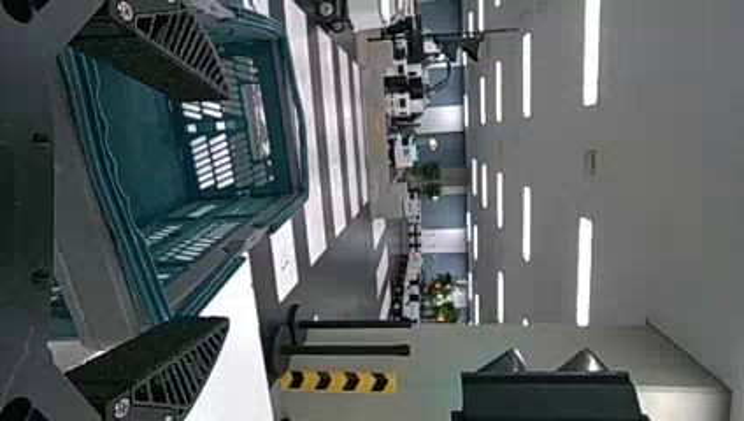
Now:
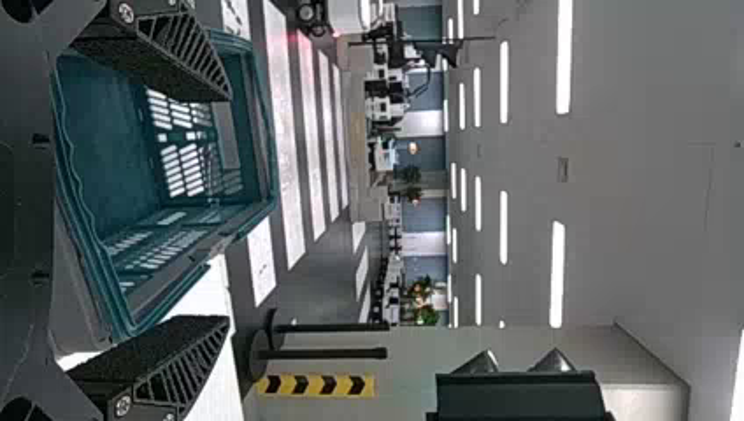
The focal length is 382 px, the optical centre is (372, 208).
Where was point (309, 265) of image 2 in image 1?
[331, 261]
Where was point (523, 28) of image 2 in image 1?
[547, 19]
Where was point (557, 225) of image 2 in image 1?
[583, 220]
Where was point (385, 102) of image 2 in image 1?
[404, 98]
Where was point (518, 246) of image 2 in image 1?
[542, 243]
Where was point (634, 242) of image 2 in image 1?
[668, 238]
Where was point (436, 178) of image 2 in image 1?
[456, 174]
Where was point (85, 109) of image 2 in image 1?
[116, 98]
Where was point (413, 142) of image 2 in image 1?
[433, 139]
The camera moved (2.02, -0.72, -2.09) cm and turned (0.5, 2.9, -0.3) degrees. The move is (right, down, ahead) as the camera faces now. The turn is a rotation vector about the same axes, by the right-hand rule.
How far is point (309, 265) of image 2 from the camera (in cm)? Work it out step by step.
Match in image 1: (331, 261)
Lens distortion: small
Corrected for the turn = (331, 261) rotated by (-0.5, -2.9, 0.3) degrees = (311, 265)
Parallax in x = 311 - 309 = 2 px, too small to triangulate
Depth ≈ 402.6 cm
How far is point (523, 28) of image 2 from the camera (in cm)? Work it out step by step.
Match in image 1: (547, 19)
Lens distortion: small
Corrected for the turn = (547, 19) rotated by (-0.5, -2.9, 0.3) degrees = (524, 28)
Parallax in x = 524 - 523 = 1 px, too small to triangulate
Depth ≈ 510.4 cm
